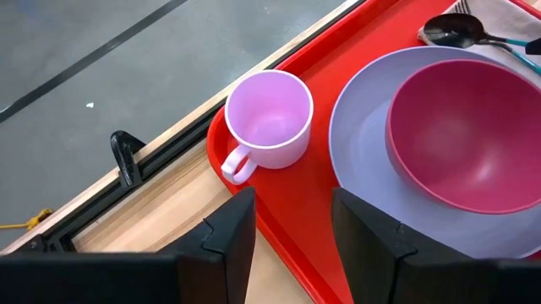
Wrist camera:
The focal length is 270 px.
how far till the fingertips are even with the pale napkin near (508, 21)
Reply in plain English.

Close to 30 cm.

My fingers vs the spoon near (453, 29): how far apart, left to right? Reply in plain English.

23 cm right to line up with the spoon near (453, 29).

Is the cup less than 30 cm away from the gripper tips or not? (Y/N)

Y.

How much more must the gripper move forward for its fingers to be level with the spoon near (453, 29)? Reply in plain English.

The spoon near (453, 29) is 30 cm ahead.

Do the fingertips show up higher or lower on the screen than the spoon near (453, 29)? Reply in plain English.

In the picture, the fingertips appear lower than the spoon near (453, 29).

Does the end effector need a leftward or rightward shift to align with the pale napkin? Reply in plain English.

Right, judging by the image.

